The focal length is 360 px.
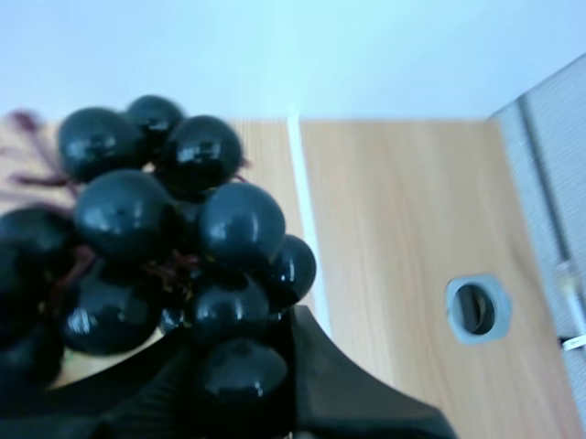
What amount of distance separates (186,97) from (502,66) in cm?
29.5

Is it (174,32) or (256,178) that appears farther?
(256,178)

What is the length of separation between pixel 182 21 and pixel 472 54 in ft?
0.791

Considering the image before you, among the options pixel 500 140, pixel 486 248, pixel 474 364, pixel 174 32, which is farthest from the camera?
pixel 500 140

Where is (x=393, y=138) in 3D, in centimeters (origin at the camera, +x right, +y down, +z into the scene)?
(11.1, -9.6, 40.0)

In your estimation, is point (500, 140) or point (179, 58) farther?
point (500, 140)

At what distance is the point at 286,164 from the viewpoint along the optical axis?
36.2cm

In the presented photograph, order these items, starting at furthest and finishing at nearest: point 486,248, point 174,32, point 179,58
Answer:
point 486,248 > point 179,58 > point 174,32

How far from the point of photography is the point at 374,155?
389 millimetres

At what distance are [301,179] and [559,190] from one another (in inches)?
11.03

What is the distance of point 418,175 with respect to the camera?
39.8 centimetres

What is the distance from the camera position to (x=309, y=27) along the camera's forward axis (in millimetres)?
247

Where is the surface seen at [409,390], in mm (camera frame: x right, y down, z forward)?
(111, 162, 341)

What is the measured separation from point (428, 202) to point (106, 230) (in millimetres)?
366

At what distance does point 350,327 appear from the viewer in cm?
34.1

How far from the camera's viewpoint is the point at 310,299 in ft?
1.106

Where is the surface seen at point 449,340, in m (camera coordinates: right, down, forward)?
(0.158, 0.121, 0.362)

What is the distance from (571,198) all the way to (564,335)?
151 millimetres

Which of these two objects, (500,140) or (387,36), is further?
(500,140)

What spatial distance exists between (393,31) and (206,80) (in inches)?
5.95

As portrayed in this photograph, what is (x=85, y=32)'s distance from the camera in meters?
0.224

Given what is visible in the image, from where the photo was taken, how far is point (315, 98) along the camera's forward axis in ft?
1.128

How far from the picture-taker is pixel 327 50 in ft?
0.901
